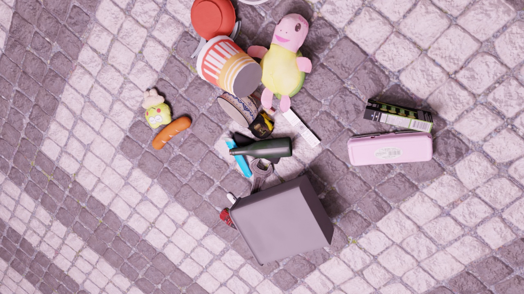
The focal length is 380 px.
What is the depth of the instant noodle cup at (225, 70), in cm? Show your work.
Edges: (203, 46), (253, 92)
True size across the view ≈ 16.8 cm
Apparent size = √((253 - 203)² + (92 - 46)²) = 68 px
Distance = focal length × true size / apparent size = 380 × 16.8 / 68 = 93.9 cm
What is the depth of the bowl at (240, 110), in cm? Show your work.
Edges: (223, 93), (255, 118)
True size across the view ≈ 10.8 cm
Apparent size = √((255 - 223)² + (118 - 93)²) = 41 px
Distance = focal length × true size / apparent size = 380 × 10.8 / 41 = 100.1 cm
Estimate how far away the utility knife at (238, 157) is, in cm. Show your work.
Edges: (227, 137), (250, 177)
True size across the view ≈ 13.6 cm
Apparent size = √((250 - 227)² + (177 - 137)²) = 46 px
Distance = focal length × true size / apparent size = 380 × 13.6 / 46 = 112.3 cm
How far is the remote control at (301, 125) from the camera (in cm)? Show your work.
Edges: (286, 111), (317, 145)
True size across the view ≈ 12.3 cm
Apparent size = √((317 - 286)² + (145 - 111)²) = 46 px
Distance = focal length × true size / apparent size = 380 × 12.3 / 46 = 101.6 cm
